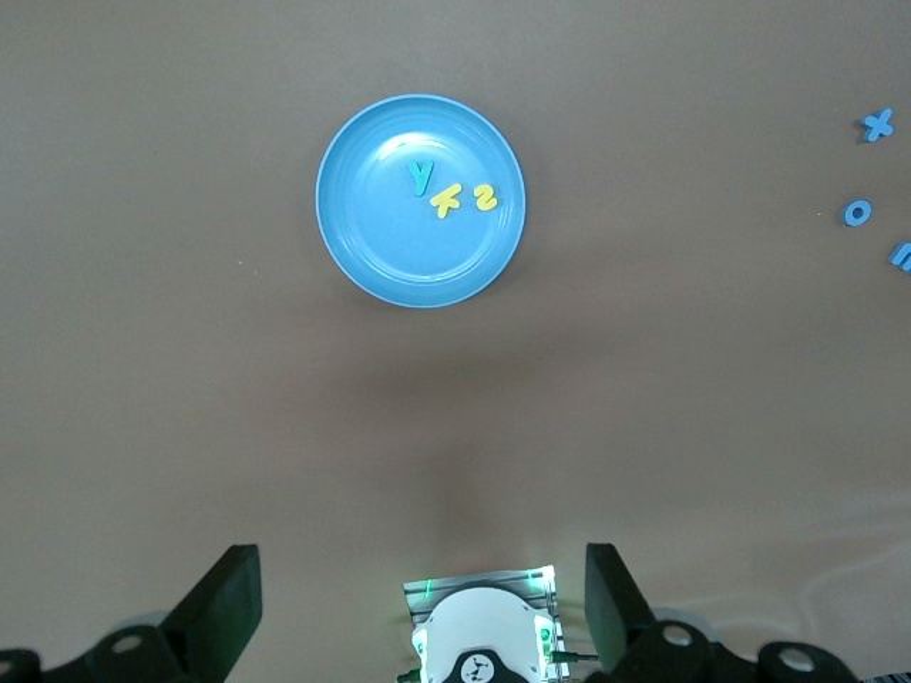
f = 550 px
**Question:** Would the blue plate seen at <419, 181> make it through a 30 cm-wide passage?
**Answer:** yes

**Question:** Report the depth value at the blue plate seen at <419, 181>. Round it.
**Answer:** 21 in

